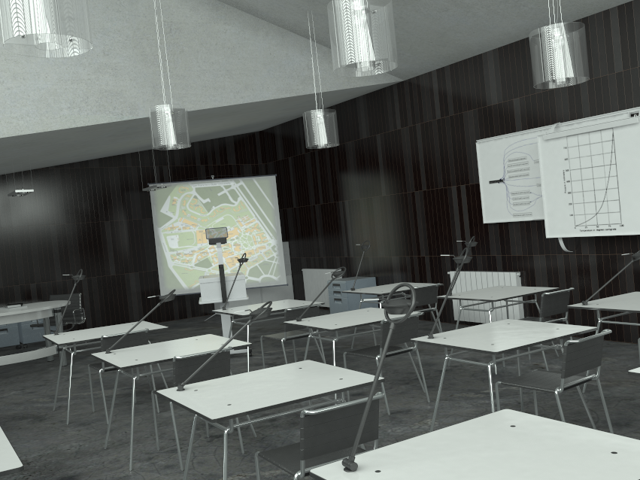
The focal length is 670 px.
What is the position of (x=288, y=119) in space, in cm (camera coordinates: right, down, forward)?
(-53, -202, 1114)

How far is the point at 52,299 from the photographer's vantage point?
9.21 m

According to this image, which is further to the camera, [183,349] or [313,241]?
[313,241]

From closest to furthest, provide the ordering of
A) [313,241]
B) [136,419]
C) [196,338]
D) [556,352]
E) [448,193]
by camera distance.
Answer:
[196,338], [136,419], [556,352], [448,193], [313,241]

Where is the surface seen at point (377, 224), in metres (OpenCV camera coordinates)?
(0.83, -0.22, 9.74)

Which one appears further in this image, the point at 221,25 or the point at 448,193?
the point at 448,193

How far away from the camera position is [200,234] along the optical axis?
10557 millimetres

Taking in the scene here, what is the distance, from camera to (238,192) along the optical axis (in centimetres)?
1066

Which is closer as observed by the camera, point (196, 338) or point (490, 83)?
point (196, 338)

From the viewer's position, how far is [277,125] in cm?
1186

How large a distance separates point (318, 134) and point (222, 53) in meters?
1.62

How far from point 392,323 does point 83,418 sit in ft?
13.4

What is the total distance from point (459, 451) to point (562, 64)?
3.20 meters

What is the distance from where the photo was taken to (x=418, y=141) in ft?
29.1

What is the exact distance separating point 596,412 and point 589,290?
2652mm

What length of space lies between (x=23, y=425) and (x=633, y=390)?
15.5 ft

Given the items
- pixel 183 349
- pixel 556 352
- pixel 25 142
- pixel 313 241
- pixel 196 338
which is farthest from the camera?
pixel 313 241

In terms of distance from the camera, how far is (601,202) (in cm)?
649

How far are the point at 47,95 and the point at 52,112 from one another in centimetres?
17

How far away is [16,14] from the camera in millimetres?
2623

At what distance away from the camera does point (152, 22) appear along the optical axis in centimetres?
712

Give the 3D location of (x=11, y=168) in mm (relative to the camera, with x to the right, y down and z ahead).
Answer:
(-4311, -1004, 9219)

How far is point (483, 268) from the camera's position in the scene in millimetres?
8123
